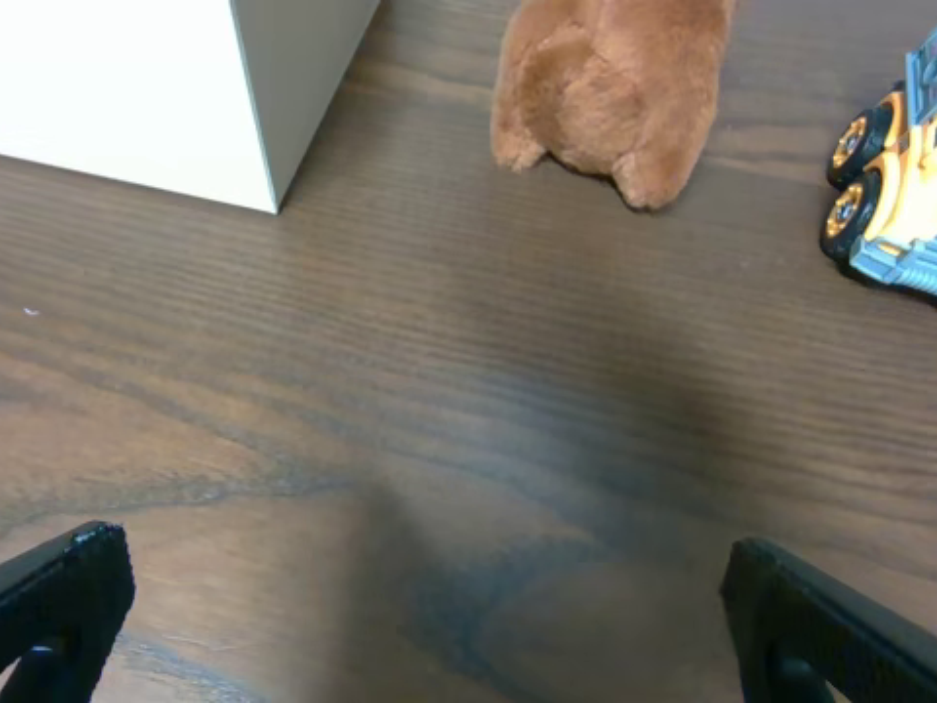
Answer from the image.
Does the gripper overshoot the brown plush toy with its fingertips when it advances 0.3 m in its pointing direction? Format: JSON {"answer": true}
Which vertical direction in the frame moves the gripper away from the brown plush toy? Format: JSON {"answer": "down"}
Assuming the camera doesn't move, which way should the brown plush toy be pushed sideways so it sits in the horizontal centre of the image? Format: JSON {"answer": "left"}
